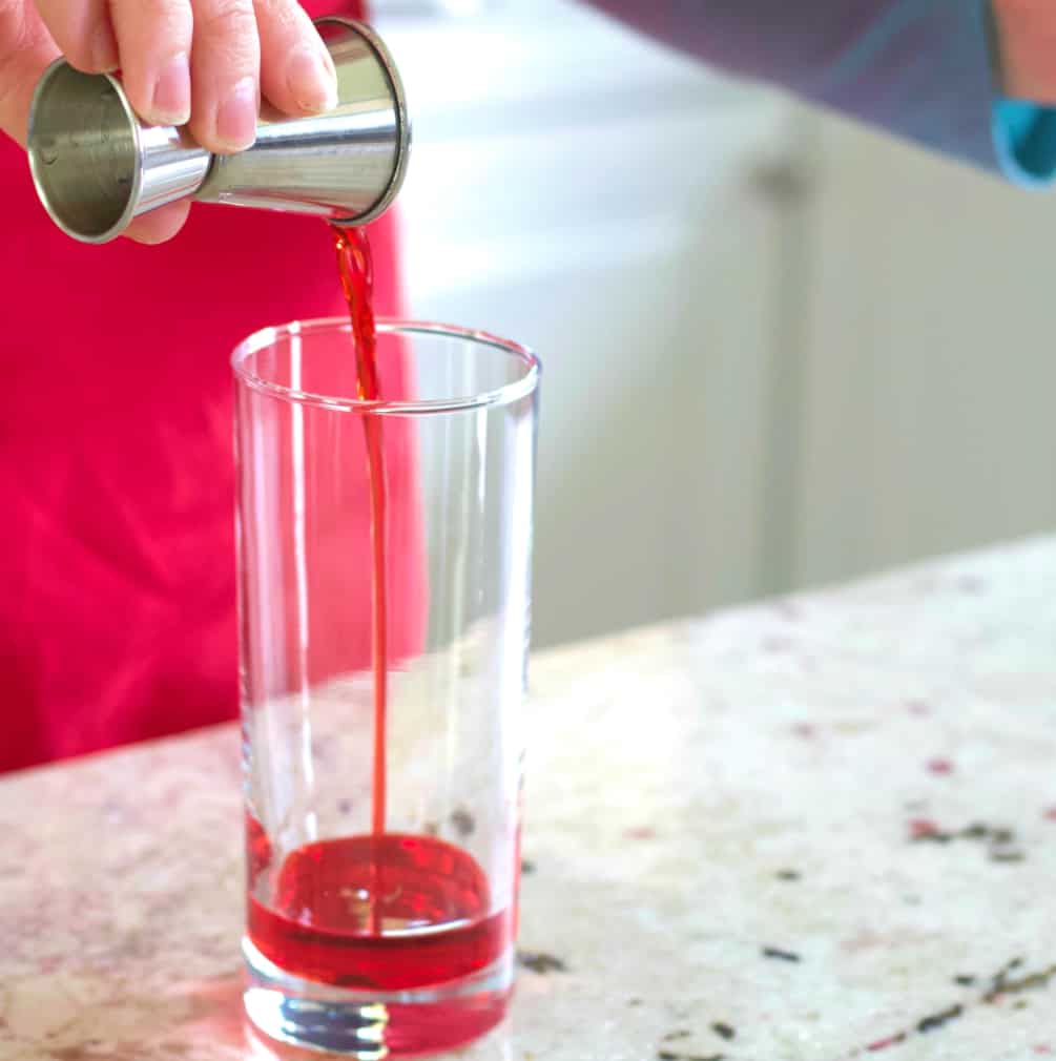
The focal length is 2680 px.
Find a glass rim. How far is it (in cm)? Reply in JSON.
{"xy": [382, 404], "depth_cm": 53.7}
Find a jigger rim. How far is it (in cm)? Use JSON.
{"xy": [399, 117], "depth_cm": 54.9}
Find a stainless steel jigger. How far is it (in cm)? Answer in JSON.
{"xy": [176, 168], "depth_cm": 51.0}
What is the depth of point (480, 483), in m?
0.558
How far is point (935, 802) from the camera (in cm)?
69.9
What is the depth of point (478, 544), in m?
0.562
